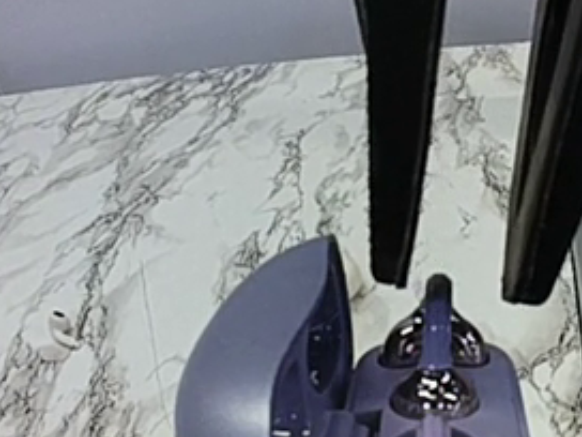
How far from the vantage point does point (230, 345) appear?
0.086 metres

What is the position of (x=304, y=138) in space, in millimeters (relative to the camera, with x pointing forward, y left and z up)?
(606, -12, 67)

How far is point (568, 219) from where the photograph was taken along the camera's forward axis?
0.314ft

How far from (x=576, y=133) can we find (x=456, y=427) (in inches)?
1.71

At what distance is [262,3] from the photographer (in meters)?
0.779

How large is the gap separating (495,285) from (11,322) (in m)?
0.328

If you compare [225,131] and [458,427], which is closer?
[458,427]

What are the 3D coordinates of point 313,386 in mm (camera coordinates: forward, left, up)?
(94, -3, -22)

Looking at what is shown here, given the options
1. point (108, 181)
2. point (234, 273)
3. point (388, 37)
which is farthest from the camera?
point (108, 181)

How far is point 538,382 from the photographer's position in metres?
0.344

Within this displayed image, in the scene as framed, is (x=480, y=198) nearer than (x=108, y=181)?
Yes

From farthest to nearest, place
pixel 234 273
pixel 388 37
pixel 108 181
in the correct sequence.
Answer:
1. pixel 108 181
2. pixel 234 273
3. pixel 388 37

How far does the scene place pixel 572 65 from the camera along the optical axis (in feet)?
0.282

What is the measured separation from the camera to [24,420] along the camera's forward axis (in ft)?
1.326

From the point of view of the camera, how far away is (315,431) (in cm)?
9.1

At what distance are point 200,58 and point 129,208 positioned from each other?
32.3cm

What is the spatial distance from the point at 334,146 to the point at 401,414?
1.615 feet

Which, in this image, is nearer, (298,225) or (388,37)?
(388,37)

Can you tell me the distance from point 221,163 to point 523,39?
35.7cm

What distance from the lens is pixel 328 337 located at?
10.1 cm

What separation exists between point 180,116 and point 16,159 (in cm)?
17.9

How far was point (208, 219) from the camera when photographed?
536 mm

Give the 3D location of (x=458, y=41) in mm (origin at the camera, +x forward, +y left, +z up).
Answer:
(740, -177, 189)
